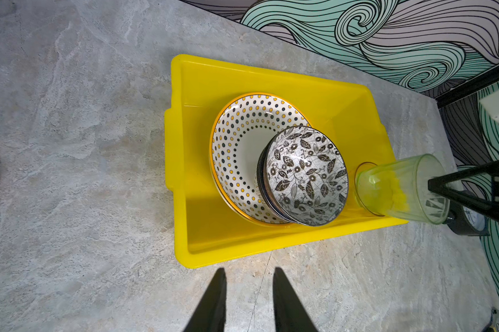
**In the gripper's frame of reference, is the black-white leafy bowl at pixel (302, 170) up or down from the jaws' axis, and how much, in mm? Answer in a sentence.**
It's 49 mm down.

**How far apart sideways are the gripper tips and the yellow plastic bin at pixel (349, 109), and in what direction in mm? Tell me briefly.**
Roughly 216 mm to the right.

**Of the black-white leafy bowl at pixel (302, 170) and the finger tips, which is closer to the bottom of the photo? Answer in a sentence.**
The finger tips are nearer the bottom of the photo than the black-white leafy bowl at pixel (302, 170).

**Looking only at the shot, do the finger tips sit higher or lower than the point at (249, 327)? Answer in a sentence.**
The finger tips are higher in the shot.

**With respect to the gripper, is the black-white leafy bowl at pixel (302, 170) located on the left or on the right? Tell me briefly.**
The black-white leafy bowl at pixel (302, 170)? right.

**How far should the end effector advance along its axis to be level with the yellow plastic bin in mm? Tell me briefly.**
Something like 348 mm.

